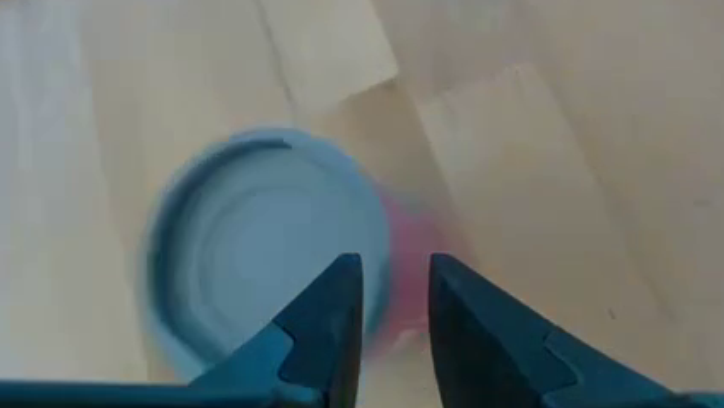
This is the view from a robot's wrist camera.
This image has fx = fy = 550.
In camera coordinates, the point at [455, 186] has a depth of 20.4 cm.
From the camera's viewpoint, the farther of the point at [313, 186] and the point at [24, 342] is the point at [24, 342].
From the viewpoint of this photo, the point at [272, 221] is 14.8 cm away.
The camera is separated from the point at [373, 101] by 22.0 cm.
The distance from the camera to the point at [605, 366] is 6.5 cm.
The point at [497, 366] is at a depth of 7.0 cm.
